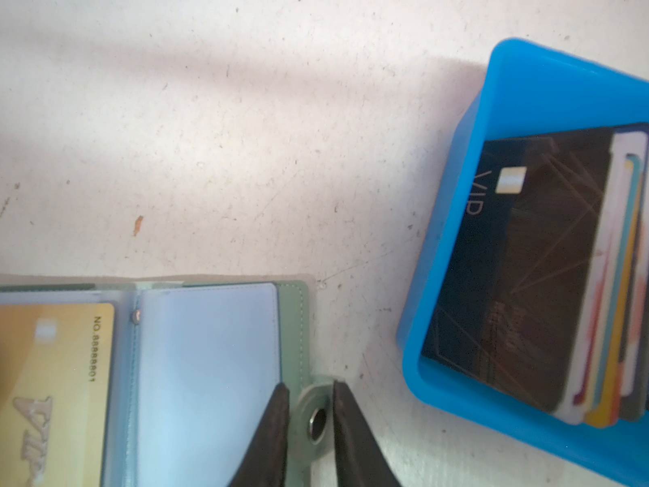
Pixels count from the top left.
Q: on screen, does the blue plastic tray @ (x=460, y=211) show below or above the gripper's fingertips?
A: Above.
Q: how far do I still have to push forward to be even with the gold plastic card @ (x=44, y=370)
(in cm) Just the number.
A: 1.8
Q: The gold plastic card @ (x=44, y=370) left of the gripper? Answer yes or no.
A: Yes.
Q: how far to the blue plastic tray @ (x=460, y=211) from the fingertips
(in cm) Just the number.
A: 8.1
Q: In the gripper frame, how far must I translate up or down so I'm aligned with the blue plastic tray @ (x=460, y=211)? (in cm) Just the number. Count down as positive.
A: -5.4
